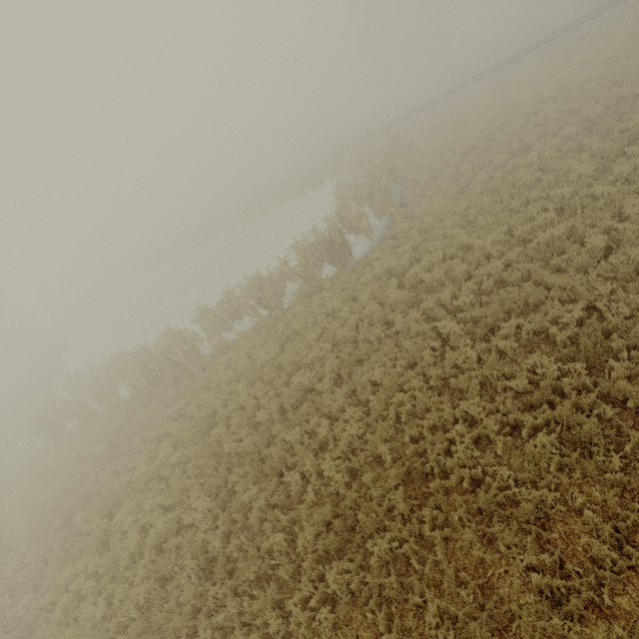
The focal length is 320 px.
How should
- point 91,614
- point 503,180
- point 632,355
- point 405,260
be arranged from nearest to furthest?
point 632,355, point 91,614, point 405,260, point 503,180

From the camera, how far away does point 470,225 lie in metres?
12.8

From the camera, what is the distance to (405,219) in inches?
617

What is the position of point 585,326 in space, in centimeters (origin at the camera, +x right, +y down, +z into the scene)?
(565, 16, 678)

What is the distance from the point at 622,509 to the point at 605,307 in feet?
14.2

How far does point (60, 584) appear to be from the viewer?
945 centimetres

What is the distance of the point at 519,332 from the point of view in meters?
8.17

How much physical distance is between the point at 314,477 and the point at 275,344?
21.3 feet

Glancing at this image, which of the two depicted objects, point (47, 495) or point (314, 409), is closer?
point (314, 409)

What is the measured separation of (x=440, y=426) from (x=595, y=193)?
29.0ft

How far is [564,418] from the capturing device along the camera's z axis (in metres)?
5.80

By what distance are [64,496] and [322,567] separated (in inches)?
492

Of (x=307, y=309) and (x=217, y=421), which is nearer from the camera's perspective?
(x=217, y=421)

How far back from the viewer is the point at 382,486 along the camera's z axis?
7156mm

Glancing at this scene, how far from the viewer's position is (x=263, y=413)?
1064 centimetres

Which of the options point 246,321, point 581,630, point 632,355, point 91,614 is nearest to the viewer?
point 581,630

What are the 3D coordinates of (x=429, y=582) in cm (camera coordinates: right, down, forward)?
(192, 457, 555)

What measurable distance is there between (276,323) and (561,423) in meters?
10.9

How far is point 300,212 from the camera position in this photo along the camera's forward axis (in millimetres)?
29266

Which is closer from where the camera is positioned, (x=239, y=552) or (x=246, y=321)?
(x=239, y=552)

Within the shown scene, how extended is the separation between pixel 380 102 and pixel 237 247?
109ft

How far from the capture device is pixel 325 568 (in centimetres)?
604
